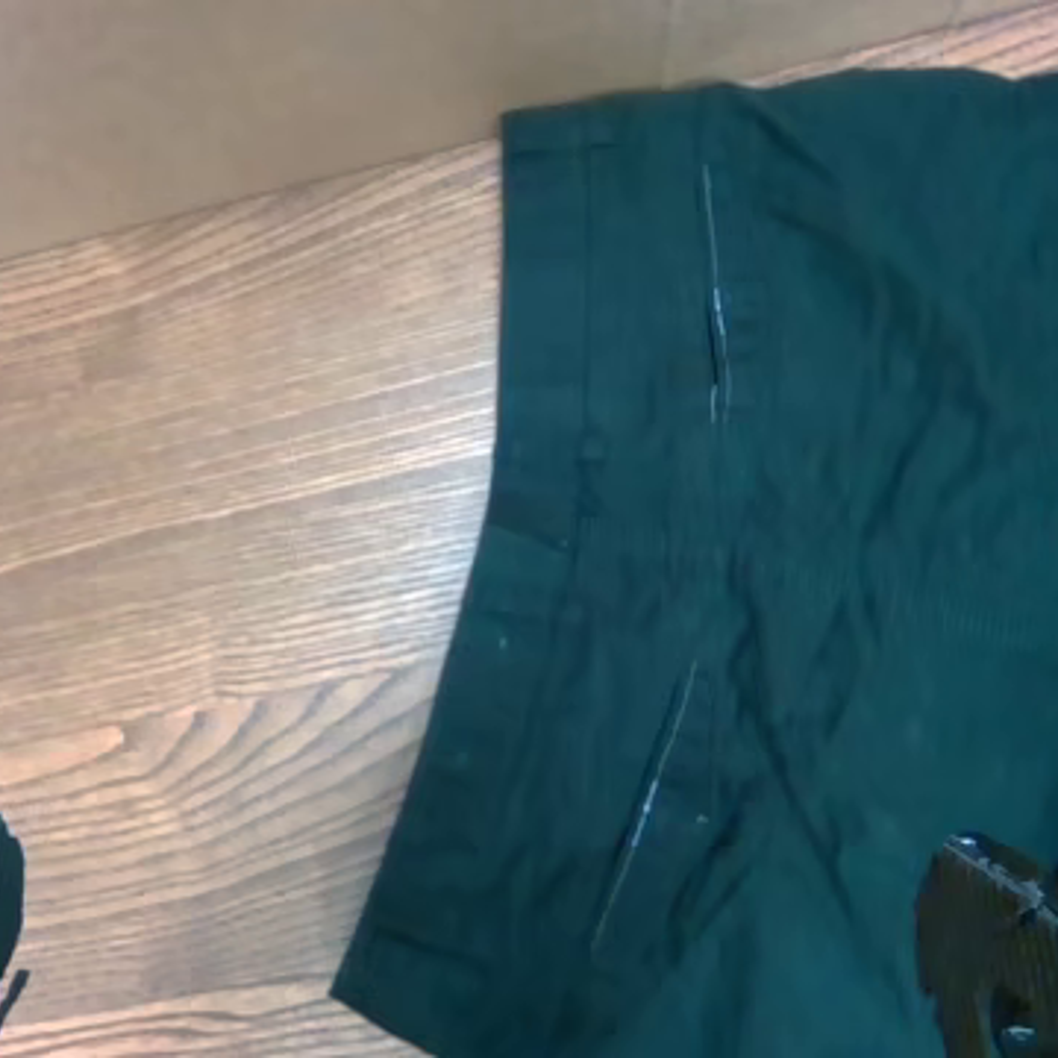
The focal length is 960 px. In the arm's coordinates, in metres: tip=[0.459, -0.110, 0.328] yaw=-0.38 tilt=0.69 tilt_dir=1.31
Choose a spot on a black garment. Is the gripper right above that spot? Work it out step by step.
Black garment: at (947, 562)
Where the gripper would land: (545, 781)
Offset right in the picture ≈ 0.176 m
Offset up in the picture ≈ 0.093 m
Picture right, in the arm's axes = (cos(yaw), sin(yaw)) = (cos(-0.38), sin(-0.38)) = (0.929, -0.371)
Picture up, in the arm's axes = (-sin(yaw), cos(yaw)) = (0.371, 0.929)
Move = offset right × picture right + offset up × picture up = 0.176 × (0.929, -0.371) + 0.093 × (0.371, 0.929) = (0.198, 0.021) m
New position = tip + move = (0.459, -0.110) + (0.198, 0.021) = (0.657, -0.089) m
Distance to move = √(0.198² + 0.021²) = 0.199 m
Lined up (within 0.02 m)? 0.199 ≥ 0.02, so no
